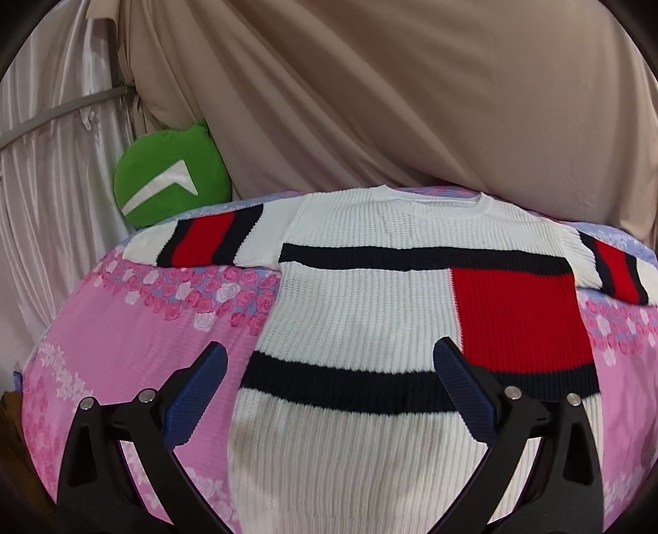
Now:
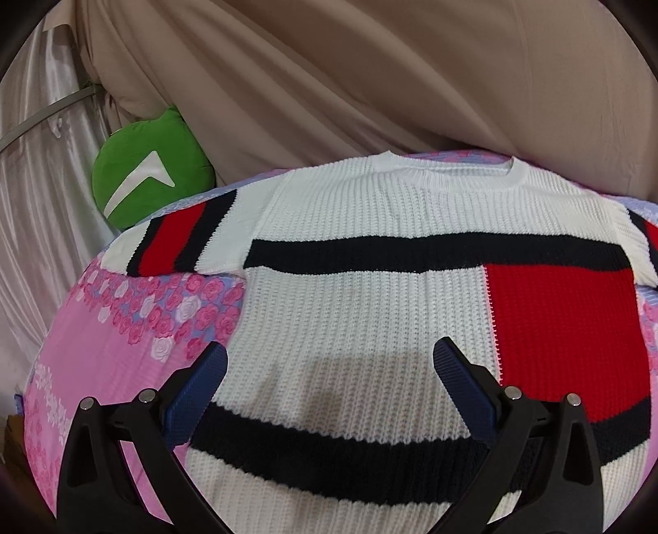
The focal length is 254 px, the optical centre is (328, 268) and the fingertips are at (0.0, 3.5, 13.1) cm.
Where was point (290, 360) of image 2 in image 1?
[318, 324]
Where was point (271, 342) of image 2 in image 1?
[304, 313]
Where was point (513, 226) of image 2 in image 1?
[475, 243]
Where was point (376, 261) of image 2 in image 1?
[375, 263]
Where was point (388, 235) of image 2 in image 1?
[383, 246]
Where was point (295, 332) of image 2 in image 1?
[320, 306]
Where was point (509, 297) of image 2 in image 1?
[468, 289]
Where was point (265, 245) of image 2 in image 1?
[293, 247]
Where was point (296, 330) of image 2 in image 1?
[321, 304]
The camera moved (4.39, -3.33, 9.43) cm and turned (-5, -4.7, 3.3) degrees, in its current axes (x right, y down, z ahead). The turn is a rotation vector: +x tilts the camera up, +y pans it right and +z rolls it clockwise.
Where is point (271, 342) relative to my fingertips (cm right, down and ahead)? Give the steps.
Same point in image 1: (304, 313)
Lens distortion: small
Corrected for the turn = (304, 313) rotated by (5, 4.7, -3.3) degrees = (327, 291)
Parallax in x = 327 - 271 = 56 px
Pixels from centre = 327 - 328 = -1 px
Depth = (focal length * move right - pixels from centre * move ahead) / parallax = (254 * 4.39 - (-1) * 9.43) / 56 = (1115.06 - (-9.43)) / 56 = 1124.49 / 56 = 20.1 cm
Right of the camera ~ -4.8 cm
Down from the camera ~ 6.2 cm
From the fingertips = (right, down, depth) - fingertips = (-4.8, 6.2, 20.1) - (0.0, 3.5, 13.1) = (-4.8, 2.7, 7.0) cm
Between the fingers? no
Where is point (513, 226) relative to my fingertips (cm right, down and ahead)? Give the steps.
Same point in image 1: (475, 243)
Lens distortion: too large to triangulate
Depth ~ 21.3 cm
Right of the camera ~ 19.7 cm
Down from the camera ~ -4.5 cm
From the fingertips = (right, down, depth) - fingertips = (19.7, -4.5, 21.3) - (0.0, 3.5, 13.1) = (19.7, -8.0, 8.2) cm
Between the fingers? no
